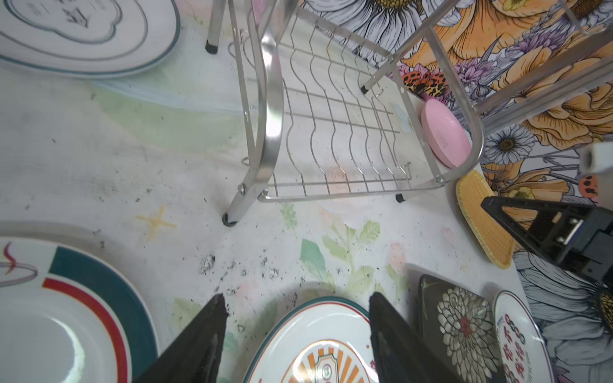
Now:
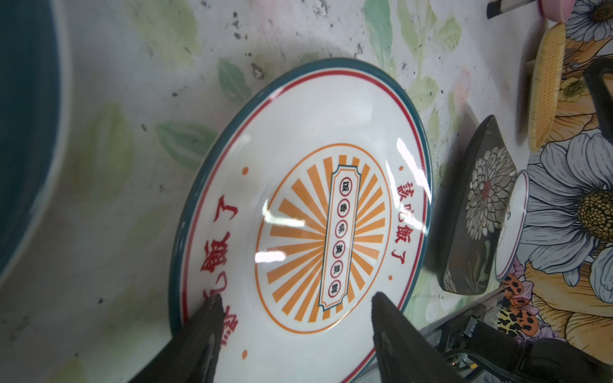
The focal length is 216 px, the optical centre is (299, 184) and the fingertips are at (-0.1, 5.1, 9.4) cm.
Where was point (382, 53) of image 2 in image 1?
[319, 272]
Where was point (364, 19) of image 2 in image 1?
[302, 262]
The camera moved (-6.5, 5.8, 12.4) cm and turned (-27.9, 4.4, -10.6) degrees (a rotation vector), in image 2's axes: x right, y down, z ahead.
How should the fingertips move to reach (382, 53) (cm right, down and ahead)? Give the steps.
Same point in image 1: (319, 272)
Lens distortion: small, but non-square pixels can throw off triangulation
Depth by eye ~ 16.0 cm
Right of the camera ~ 6.2 cm
Down from the camera ~ -9.1 cm
From the fingertips = (right, down, depth) - fingertips = (6.2, -9.1, 16.0) - (-0.1, 5.1, 9.4) = (6.3, -14.2, 6.6) cm
Between the fingers? no
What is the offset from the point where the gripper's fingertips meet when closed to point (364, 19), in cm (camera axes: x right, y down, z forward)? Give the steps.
Same point in image 1: (302, 262)
Lens distortion: small, but non-square pixels can throw off triangulation
Depth by eye ~ 14.5 cm
Right of the camera ~ 4.4 cm
Down from the camera ~ -10.4 cm
From the fingertips = (right, down, depth) - fingertips = (4.4, -10.4, 14.5) - (-0.1, 5.1, 9.4) = (4.5, -15.5, 5.1) cm
Between the fingers? no
